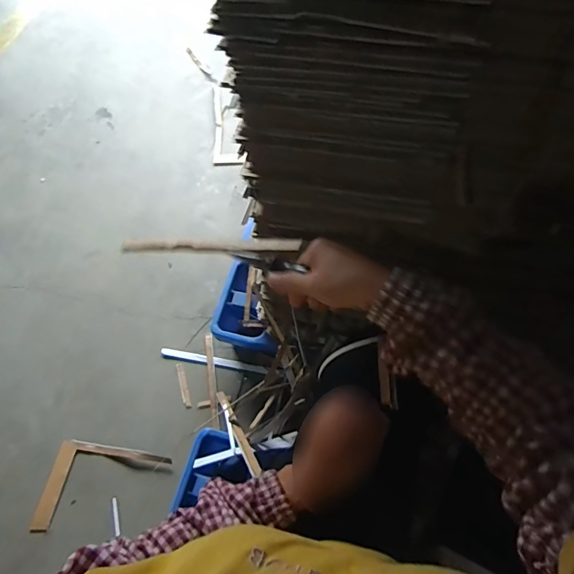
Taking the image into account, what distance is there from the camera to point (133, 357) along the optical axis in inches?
42.45

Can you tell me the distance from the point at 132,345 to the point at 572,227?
983mm

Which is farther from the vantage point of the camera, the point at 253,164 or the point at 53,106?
the point at 53,106

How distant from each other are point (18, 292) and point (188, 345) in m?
0.514

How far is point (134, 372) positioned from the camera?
1061 millimetres

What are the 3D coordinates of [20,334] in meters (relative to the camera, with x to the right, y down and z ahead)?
(-0.706, 0.126, 1.097)

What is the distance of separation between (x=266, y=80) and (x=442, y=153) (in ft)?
0.724

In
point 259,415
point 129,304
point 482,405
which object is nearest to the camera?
point 482,405

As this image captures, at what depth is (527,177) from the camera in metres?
0.477

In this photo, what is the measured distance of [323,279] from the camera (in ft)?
1.210

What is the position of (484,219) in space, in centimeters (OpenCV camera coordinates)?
(27.1, -9.2, 56.7)

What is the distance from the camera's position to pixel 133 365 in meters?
1.070

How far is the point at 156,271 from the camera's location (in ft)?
3.868

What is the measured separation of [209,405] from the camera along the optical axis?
3.286 ft

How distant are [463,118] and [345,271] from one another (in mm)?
234

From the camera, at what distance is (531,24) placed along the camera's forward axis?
14.15 inches

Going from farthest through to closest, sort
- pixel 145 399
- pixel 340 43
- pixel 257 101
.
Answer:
pixel 145 399 → pixel 257 101 → pixel 340 43

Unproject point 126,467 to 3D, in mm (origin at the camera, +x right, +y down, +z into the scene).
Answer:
(-367, 415, 950)

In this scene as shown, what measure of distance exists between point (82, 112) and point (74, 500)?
4.319ft

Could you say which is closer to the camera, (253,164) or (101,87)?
(253,164)

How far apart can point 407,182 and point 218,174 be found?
94.9 cm

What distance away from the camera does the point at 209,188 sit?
1338 millimetres

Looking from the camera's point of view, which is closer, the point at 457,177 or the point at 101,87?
the point at 457,177
